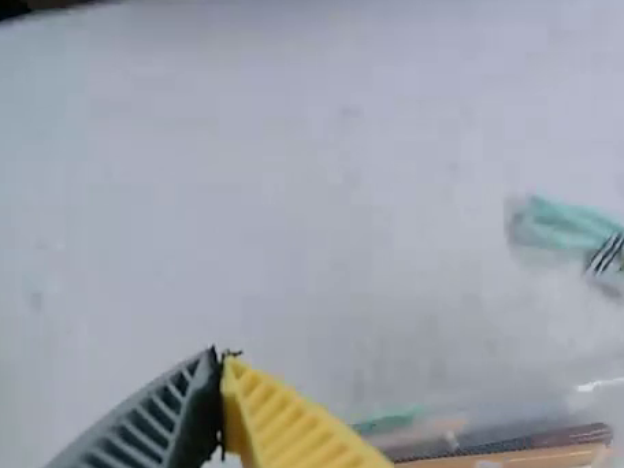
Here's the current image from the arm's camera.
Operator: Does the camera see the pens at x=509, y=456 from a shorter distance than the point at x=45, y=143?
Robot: Yes.
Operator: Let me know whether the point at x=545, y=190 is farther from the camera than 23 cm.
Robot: Yes.
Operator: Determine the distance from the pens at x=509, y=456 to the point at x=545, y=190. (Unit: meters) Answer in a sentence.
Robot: Between the pens at x=509, y=456 and the point at x=545, y=190, the distance is 0.160 m.
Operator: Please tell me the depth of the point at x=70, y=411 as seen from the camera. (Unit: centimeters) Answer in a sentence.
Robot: The point at x=70, y=411 sits 35.0 cm from the camera.
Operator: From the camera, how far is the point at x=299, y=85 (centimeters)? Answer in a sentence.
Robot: In camera coordinates, the point at x=299, y=85 has a depth of 42.4 cm.
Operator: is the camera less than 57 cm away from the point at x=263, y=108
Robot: Yes.
